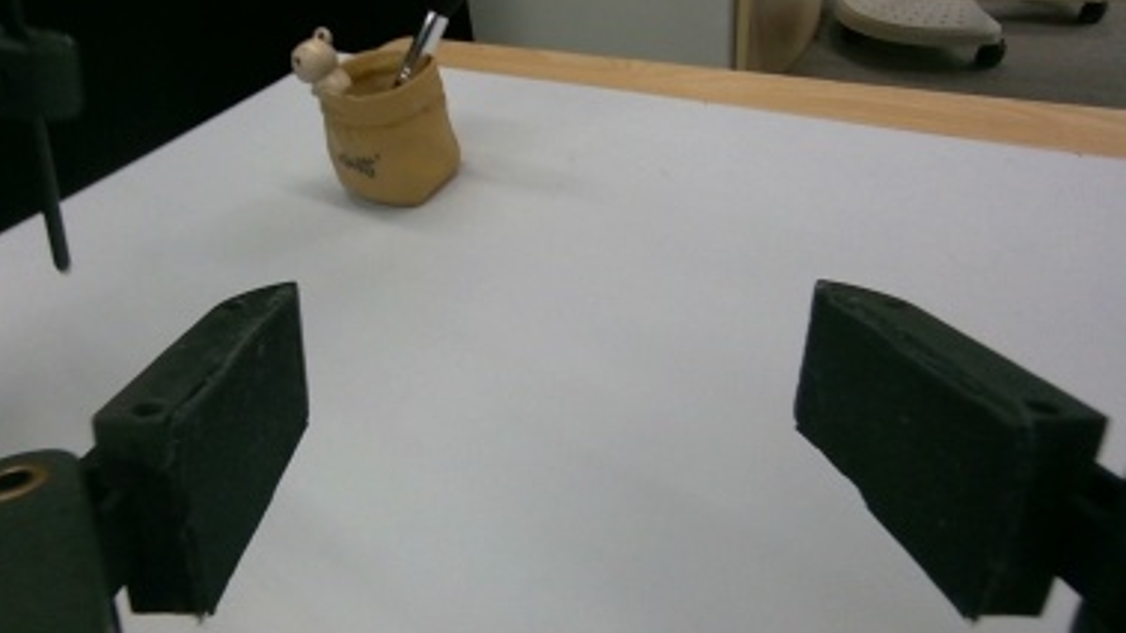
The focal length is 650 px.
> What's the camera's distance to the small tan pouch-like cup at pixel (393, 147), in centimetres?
The small tan pouch-like cup at pixel (393, 147) sits about 38.1 centimetres away.
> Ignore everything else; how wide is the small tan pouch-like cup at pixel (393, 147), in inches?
I'd say 3.1 inches.
